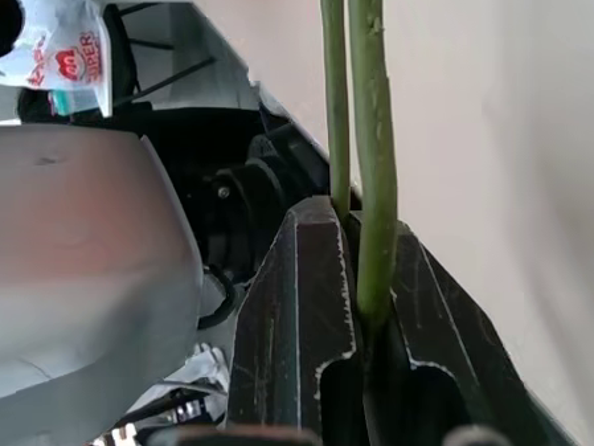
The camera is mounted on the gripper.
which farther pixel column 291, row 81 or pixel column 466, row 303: pixel column 291, row 81
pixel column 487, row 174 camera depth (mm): 123
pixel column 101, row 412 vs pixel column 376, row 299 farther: pixel column 101, row 412
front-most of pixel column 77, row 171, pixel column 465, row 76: pixel column 465, row 76
